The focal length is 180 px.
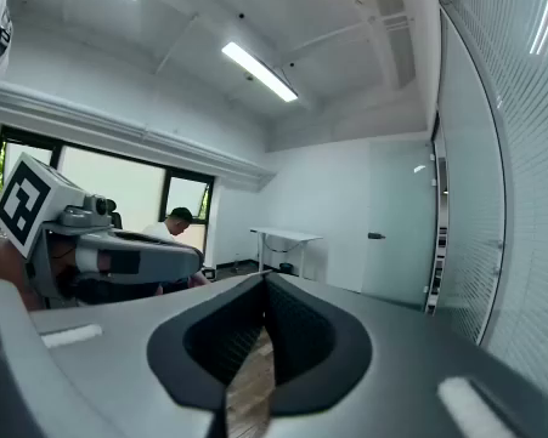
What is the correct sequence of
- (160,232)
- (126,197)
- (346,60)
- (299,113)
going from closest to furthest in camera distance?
(160,232) → (346,60) → (126,197) → (299,113)

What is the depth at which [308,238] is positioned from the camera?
2.551m

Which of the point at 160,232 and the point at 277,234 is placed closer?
the point at 160,232

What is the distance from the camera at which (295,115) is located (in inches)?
133.16

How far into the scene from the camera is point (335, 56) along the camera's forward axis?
73.67 inches

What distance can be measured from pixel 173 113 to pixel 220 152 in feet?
3.109

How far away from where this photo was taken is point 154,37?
53.86 inches

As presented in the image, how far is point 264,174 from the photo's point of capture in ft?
12.170

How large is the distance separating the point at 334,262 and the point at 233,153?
8.464ft

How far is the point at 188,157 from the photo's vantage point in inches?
101.05

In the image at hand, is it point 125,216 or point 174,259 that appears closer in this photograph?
point 174,259

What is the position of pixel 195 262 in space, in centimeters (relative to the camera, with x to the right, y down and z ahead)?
(-6.9, 4.0, 15.7)

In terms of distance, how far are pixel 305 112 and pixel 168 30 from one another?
2.746 meters

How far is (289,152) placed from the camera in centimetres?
346.1

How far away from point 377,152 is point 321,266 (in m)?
1.969

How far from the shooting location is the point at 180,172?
285.1cm

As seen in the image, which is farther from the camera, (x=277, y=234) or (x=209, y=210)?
(x=209, y=210)

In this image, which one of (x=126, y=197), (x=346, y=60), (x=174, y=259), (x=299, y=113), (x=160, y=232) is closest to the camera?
(x=174, y=259)

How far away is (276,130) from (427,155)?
2.892 meters

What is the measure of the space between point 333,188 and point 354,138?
2.923 feet

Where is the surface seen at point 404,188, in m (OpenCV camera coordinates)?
(1.724, -0.345, 2.143)

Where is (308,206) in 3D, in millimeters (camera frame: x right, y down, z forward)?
(595, -205, 3196)

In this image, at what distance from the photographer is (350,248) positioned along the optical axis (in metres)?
2.720
